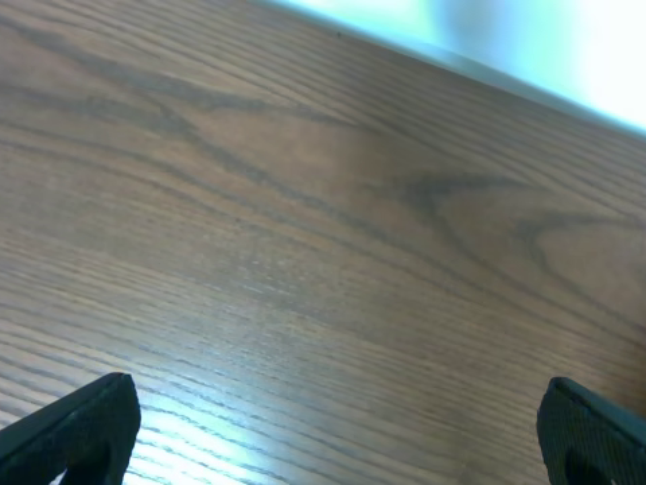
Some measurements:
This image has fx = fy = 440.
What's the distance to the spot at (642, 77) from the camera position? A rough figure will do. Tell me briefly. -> Somewhere near 0.34m.
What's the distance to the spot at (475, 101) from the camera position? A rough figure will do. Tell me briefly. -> Somewhere near 0.33m.
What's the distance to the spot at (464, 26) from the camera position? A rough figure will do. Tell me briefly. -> Somewhere near 0.34m.
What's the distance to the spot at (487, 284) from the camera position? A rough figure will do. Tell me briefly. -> Somewhere near 0.32m.
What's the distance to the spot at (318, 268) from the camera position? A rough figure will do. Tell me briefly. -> Somewhere near 0.31m.
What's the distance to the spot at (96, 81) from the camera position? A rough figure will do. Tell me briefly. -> Somewhere near 0.32m.
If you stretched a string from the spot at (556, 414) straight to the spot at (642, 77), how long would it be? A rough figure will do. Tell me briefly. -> Around 0.37m, point to point.
